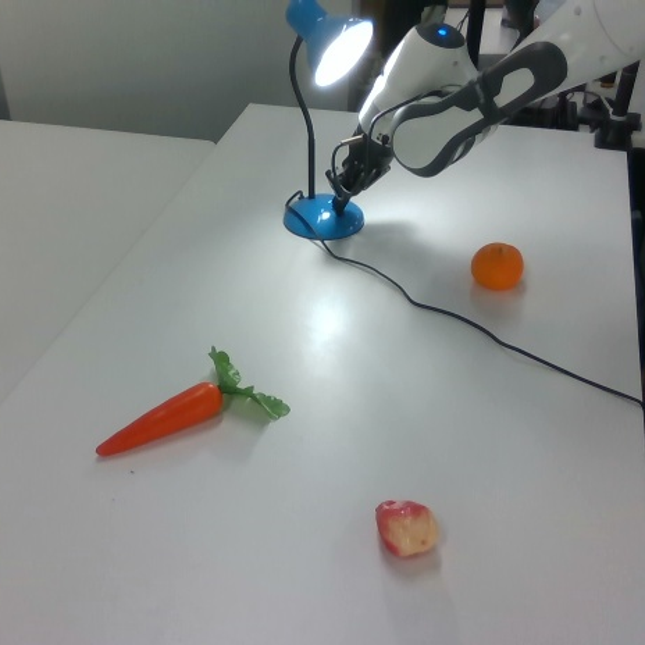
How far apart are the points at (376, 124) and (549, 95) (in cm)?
28.8
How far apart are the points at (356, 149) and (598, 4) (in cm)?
42.6
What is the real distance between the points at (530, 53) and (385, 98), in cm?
26.0
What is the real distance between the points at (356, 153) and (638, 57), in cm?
43.5
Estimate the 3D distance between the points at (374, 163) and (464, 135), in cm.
24.0
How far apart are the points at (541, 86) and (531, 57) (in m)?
0.036
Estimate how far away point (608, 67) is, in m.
0.989
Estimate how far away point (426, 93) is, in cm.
118.6
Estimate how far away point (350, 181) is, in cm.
136.6
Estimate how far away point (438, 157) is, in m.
1.113
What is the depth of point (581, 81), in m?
1.007
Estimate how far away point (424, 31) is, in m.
1.149
